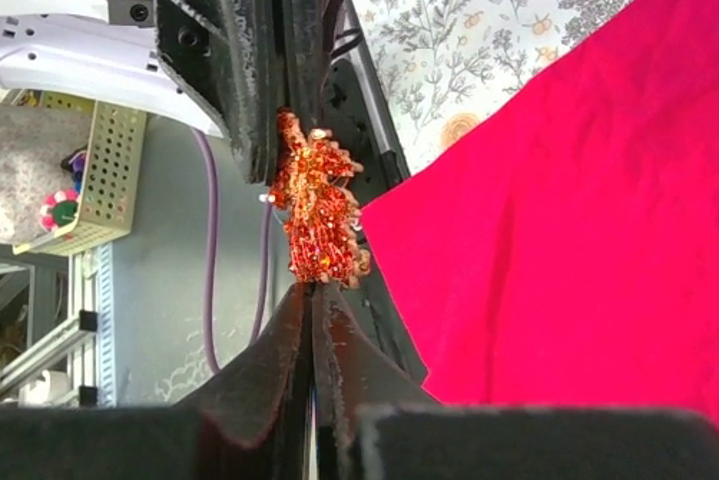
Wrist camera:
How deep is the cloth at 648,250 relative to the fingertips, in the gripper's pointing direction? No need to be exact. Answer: Approximately 15 centimetres.
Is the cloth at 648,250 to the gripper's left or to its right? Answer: Right.
